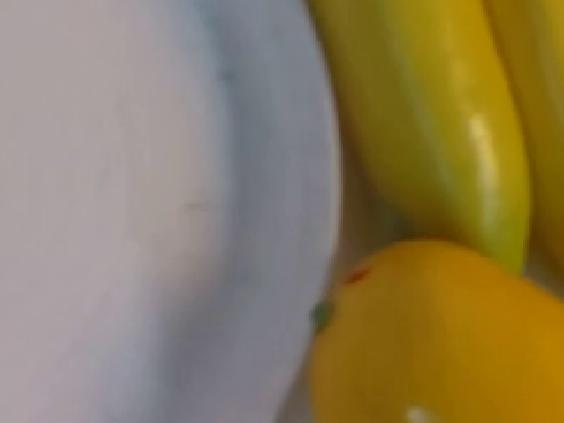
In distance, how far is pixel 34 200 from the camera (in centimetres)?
23.0

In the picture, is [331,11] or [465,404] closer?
[465,404]

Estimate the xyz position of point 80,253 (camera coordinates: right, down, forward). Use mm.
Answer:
(-43, 9, 231)

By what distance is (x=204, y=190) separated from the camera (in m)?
0.24

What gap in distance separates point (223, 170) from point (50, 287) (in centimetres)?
4.6

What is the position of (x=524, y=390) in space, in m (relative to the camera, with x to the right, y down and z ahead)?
(0.047, 0.035, 0.203)

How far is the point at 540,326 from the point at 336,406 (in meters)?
0.04

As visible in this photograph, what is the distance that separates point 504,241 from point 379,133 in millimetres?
38

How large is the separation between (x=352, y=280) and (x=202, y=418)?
0.04m

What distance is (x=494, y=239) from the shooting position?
0.23 m

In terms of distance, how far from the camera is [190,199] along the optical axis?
0.24m

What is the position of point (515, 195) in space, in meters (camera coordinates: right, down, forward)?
(0.052, -0.004, 0.236)

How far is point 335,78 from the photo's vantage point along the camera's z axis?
241 mm

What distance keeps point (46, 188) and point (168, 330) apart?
1.56 inches

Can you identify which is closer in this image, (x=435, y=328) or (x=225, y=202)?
(x=435, y=328)

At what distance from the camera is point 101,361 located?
0.23m

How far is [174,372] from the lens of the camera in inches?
9.08

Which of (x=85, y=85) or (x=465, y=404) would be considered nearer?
(x=465, y=404)

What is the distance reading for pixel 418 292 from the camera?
0.696 feet

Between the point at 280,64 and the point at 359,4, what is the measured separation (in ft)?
0.08

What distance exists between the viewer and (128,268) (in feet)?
0.77
